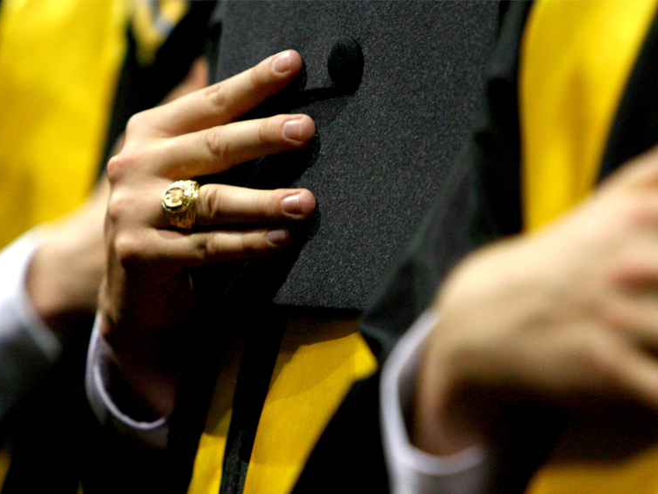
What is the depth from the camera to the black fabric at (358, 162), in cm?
196.7
